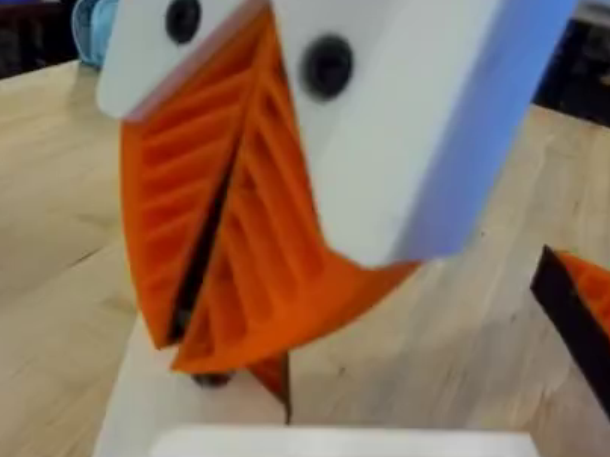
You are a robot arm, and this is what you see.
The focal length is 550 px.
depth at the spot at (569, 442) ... 360 mm
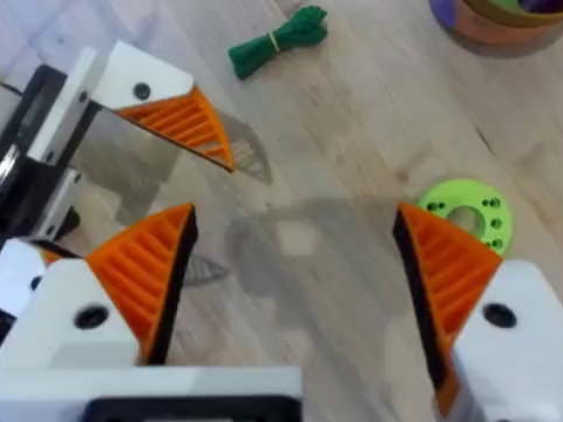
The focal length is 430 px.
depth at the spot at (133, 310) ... 123 mm
